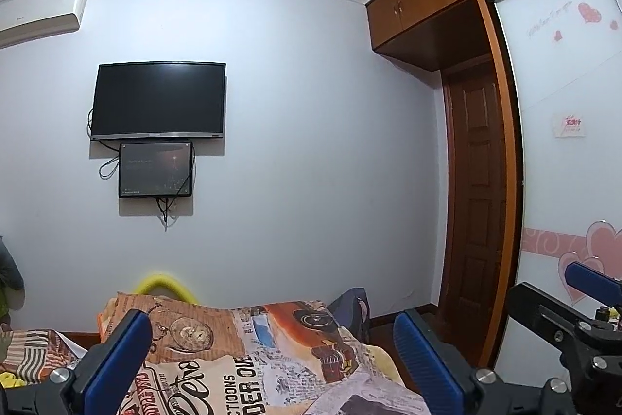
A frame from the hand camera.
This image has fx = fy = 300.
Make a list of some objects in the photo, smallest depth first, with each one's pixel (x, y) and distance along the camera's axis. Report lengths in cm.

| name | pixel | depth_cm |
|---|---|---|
| yellow cloth | [383, 361] | 73.0 |
| black television | [148, 99] | 135.9 |
| small black monitor | [147, 169] | 140.2 |
| yellow curved tube | [168, 282] | 154.5 |
| brown wooden door | [477, 179] | 174.7 |

